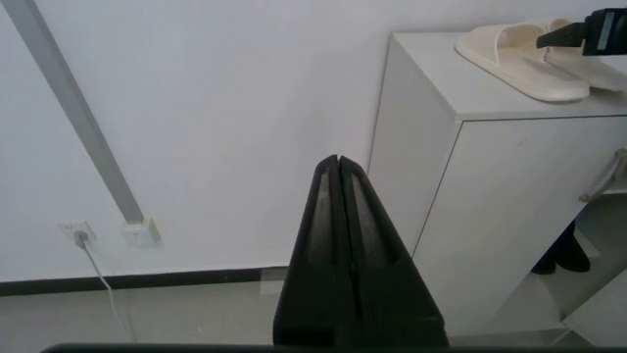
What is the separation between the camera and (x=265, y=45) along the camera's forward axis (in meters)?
0.625

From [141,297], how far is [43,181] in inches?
19.33

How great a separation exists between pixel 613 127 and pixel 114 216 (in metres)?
1.060

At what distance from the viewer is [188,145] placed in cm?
74.4

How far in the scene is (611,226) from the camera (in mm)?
749

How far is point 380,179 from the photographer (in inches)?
29.04

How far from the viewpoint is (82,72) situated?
2.031 feet

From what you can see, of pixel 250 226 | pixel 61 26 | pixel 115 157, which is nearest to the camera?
pixel 61 26

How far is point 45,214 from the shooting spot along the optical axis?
2.715 feet

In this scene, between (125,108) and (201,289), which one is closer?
(125,108)

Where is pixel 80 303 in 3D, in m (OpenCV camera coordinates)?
(-0.751, 0.404, 1.026)

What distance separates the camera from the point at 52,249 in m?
0.916

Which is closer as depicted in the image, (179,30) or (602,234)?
(179,30)

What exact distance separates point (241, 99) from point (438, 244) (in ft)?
1.618

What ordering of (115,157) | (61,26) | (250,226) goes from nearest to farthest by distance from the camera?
(61,26) → (115,157) → (250,226)

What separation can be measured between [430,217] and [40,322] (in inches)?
47.67

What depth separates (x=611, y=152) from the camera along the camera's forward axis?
460mm

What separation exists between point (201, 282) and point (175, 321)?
5.39 inches

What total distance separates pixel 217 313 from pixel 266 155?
59.3 centimetres

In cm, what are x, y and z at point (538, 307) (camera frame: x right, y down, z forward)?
(70.1, 38.9, 95.0)

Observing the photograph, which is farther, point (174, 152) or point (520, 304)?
point (520, 304)

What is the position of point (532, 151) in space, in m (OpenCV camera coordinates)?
(0.312, -0.040, 0.435)

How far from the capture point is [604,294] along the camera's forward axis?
777 mm
